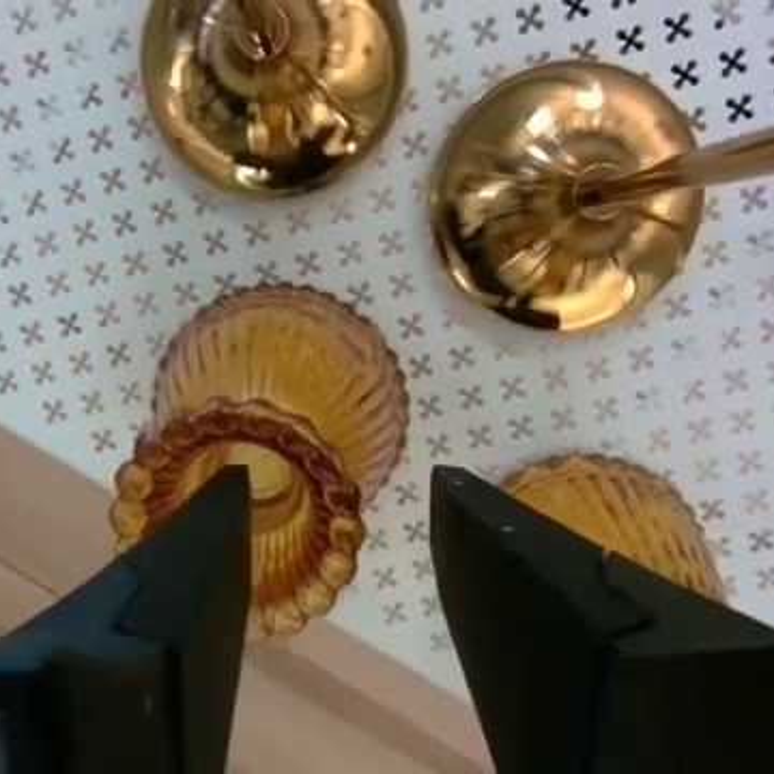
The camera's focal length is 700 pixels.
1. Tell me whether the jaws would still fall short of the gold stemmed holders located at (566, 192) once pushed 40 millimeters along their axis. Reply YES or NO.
YES
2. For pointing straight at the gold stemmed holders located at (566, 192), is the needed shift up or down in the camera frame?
up
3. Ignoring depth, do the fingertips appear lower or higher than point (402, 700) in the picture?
higher
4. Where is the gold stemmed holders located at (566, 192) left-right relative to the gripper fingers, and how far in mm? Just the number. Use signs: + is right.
53
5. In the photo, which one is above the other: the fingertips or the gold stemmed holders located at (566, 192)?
the gold stemmed holders located at (566, 192)
